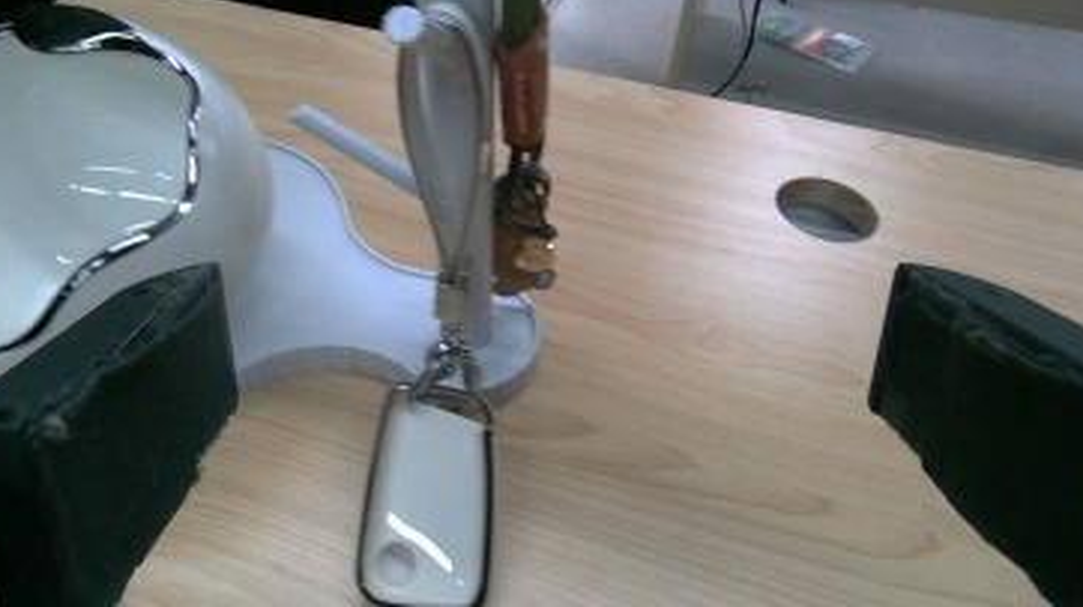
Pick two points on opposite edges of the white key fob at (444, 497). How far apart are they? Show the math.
Actual size ≈ 3.9 cm
Edges: (368, 492), (493, 501)
Apparent size = √((493 - 368)² + (501 - 492)²) = 125 px
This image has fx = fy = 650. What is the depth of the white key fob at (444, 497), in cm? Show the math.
Depth = focal length × actual size / apparent size = 650 × 3.9 / 125 = 20.3 cm
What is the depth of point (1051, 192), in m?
0.339
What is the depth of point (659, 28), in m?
1.803
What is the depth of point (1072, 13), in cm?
113.0
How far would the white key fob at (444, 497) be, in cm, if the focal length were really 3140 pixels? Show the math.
Depth = focal length × actual size / apparent size = 3140 × 3.9 / 125 = 98.0 cm
